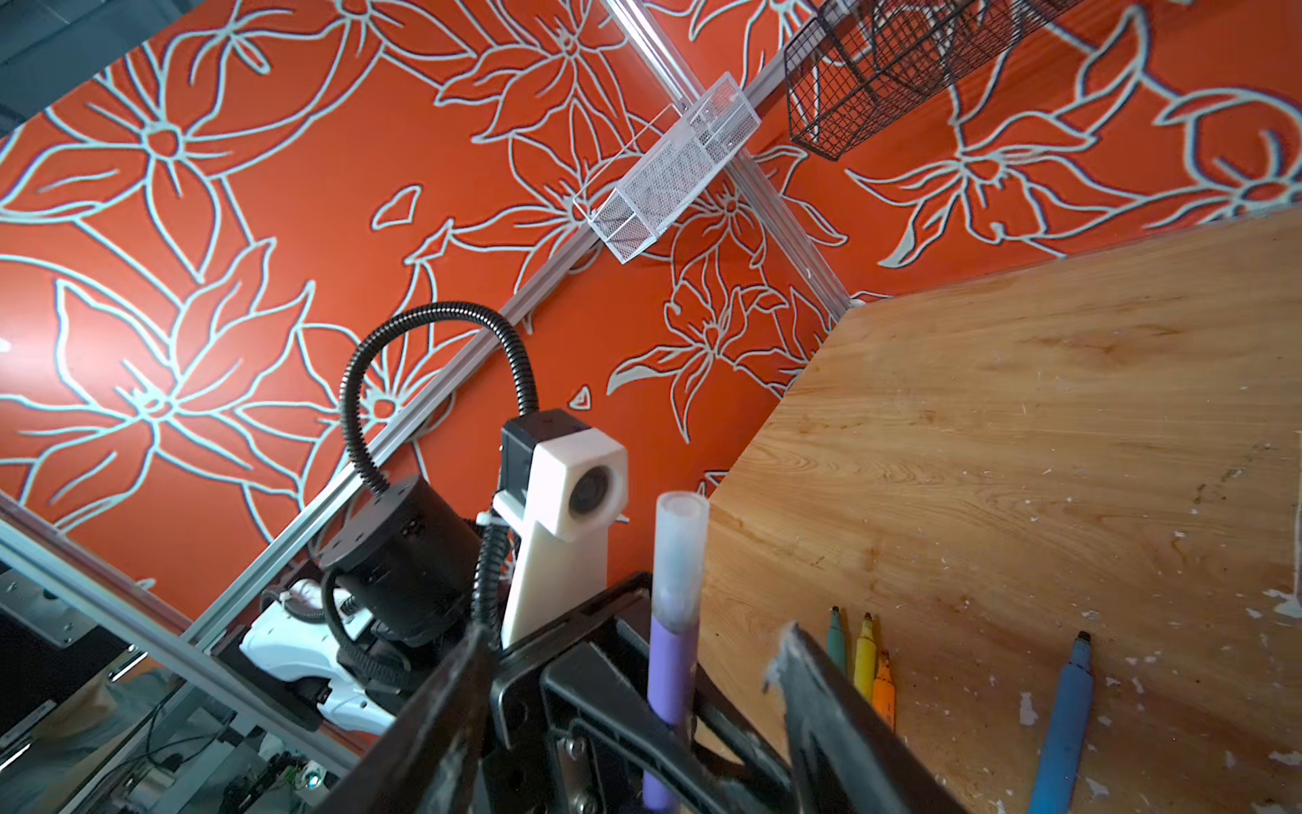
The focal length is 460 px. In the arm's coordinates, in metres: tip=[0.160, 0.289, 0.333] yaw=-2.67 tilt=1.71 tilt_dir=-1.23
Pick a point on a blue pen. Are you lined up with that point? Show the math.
Blue pen: at (1064, 741)
Going straight down, the gripper lands: below the picture
Gap right in the picture ≈ 0.059 m
Gap up in the picture ≈ 0.124 m
Picture right, in the arm's axes = (cos(yaw), sin(yaw)) = (cos(-2.67), sin(-2.67)) = (-0.891, -0.454)
Picture up, in the arm's axes = (-sin(yaw), cos(yaw)) = (0.454, -0.891)
Move = gap right × picture right + gap up × picture up = 0.059 × (-0.891, -0.454) + 0.124 × (0.454, -0.891) = (0.004, -0.137) m
New position = tip + move = (0.160, 0.289) + (0.004, -0.137) = (0.164, 0.152) m
Length of the move = √(0.004² + (-0.137)²) = 0.137 m
Lined up (within 0.02 m)? 0.137 ≥ 0.02, so no
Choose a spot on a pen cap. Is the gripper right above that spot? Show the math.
Pen cap: at (680, 507)
Going straight down, the gripper lands: below the picture
Gap right in the picture ≈ 0.019 m
Gap up in the picture ≈ 0.033 m
Picture right, in the arm's axes = (cos(yaw), sin(yaw)) = (cos(-2.67), sin(-2.67)) = (-0.891, -0.454)
Picture up, in the arm's axes = (-sin(yaw), cos(yaw)) = (0.454, -0.891)
Move = gap right × picture right + gap up × picture up = 0.019 × (-0.891, -0.454) + 0.033 × (0.454, -0.891) = (-0.002, -0.038) m
New position = tip + move = (0.160, 0.289) + (-0.002, -0.038) = (0.158, 0.251) m
Length of the move = √((-0.002)² + (-0.038)²) = 0.038 m
Lined up (within 0.02 m)? 0.038 ≥ 0.02, so no
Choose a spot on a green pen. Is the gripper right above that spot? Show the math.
Green pen: at (834, 625)
Going straight down, the gripper lands: below the picture
Gap right in the picture ≈ -0.025 m
Gap up in the picture ≈ 0.272 m
Picture right, in the arm's axes = (cos(yaw), sin(yaw)) = (cos(-2.67), sin(-2.67)) = (-0.891, -0.454)
Picture up, in the arm's axes = (-sin(yaw), cos(yaw)) = (0.454, -0.891)
Move = gap right × picture right + gap up × picture up = -0.025 × (-0.891, -0.454) + 0.272 × (0.454, -0.891) = (0.146, -0.231) m
New position = tip + move = (0.160, 0.289) + (0.146, -0.231) = (0.306, 0.058) m
Length of the move = √(0.146² + (-0.231)²) = 0.273 m
Lined up (within 0.02 m)? 0.273 ≥ 0.02, so no
